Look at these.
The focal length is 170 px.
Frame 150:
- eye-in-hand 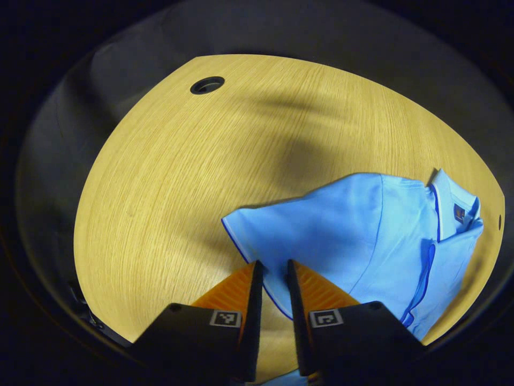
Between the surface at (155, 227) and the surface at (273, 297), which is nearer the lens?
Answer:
The surface at (273, 297)
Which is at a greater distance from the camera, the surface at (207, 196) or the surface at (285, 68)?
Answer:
The surface at (285, 68)
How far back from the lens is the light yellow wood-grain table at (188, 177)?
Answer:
Roughly 17.6 centimeters
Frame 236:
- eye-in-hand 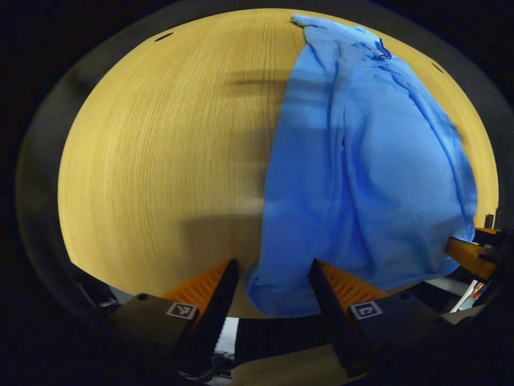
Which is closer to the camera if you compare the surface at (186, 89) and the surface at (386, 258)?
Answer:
The surface at (386, 258)
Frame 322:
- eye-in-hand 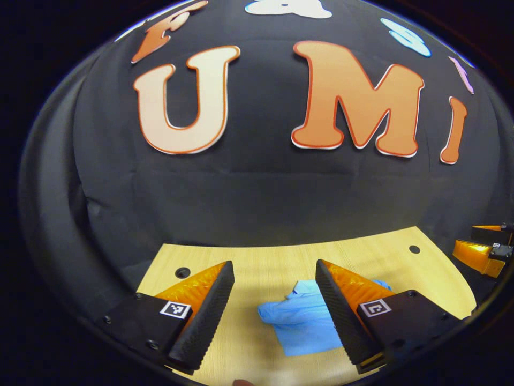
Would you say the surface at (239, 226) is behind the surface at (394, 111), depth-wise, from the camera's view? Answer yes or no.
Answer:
Yes
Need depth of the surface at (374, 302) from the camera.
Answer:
Roughly 5.4 centimeters
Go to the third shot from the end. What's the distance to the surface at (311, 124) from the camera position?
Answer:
Roughly 17.8 centimeters
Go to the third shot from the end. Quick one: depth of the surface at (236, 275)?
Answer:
Roughly 11.5 centimeters
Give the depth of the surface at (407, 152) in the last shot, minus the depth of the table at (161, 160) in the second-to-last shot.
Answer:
22.4 centimeters
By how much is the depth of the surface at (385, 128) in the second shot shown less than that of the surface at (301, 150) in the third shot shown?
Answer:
27.6 centimeters
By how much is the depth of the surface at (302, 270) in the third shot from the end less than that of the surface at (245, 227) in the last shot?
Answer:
41.7 centimeters
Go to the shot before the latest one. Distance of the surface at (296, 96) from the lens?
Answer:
Roughly 11.8 centimeters
